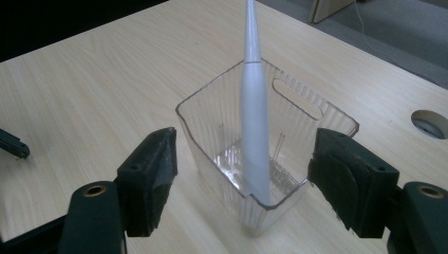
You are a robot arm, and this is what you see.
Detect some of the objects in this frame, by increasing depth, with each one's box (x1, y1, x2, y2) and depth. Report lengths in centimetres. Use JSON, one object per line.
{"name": "white electric toothbrush", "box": [240, 0, 270, 205], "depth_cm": 19.2}
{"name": "clear plastic container", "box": [176, 59, 359, 236], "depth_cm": 22.2}

